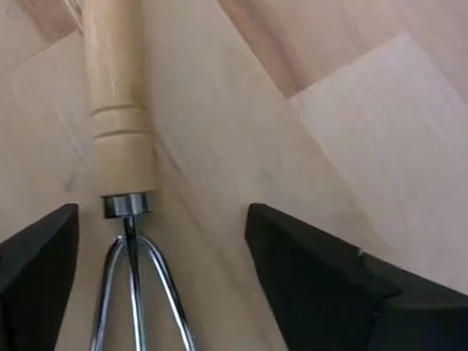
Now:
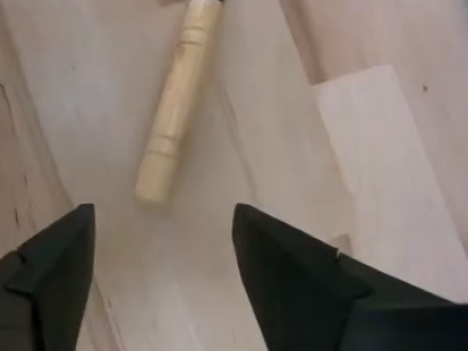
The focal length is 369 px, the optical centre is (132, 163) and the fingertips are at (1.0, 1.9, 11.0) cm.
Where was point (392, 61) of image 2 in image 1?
[409, 29]
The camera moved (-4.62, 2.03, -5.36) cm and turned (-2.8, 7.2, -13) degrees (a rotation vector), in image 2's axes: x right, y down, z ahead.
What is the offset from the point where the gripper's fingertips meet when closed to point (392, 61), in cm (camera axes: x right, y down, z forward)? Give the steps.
Same point in image 1: (409, 29)
Lens distortion: small
Corrected for the turn = (409, 29) rotated by (2.8, -7.2, 13) degrees = (368, 77)
Disparity in x = 368 − 392 = -24 px
Pixels from centre = 368 − 132 = 236 px
Depth = (focal length × move right − pixels from centre × move ahead) ÷ disparity = (369 × (-4.62) − 236 × (-5.36)) ÷ (-24) = (-1704.78 − (-1264.96)) ÷ (-24) = -439.82 ÷ (-24) = 18.3 cm
Right of the camera ≈ 13.1 cm
Down from the camera ≈ -5.2 cm
From the fingertips = (right, down, depth) − fingertips = (13.1, -5.2, 18.3) − (1.0, 1.9, 11.0) = (12.1, -7.1, 7.3) cm
Between the fingers? no
